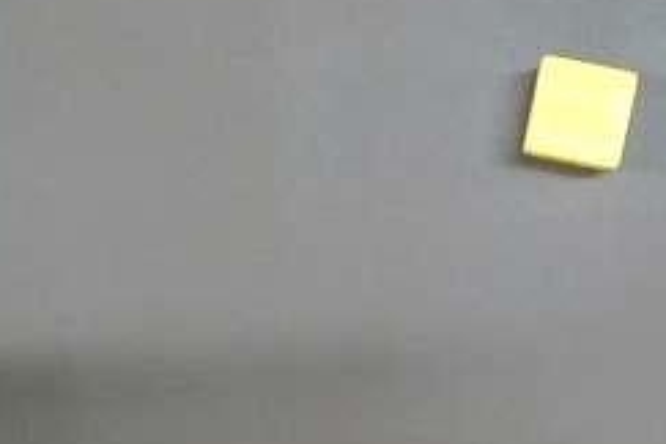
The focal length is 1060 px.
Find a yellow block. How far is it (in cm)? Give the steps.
Pixel: (579, 113)
Endpoints: (570, 162), (590, 65)
Size in pixels = √((590 - 570)² + (162 - 65)²) = 99 px
Physical size ≈ 4.9 cm
Depth = focal length · physical size / size in pixels = 1060 · 4.9 / 99 = 52.5 cm
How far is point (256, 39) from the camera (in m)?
0.578
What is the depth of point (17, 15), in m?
0.580
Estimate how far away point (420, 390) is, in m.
0.605
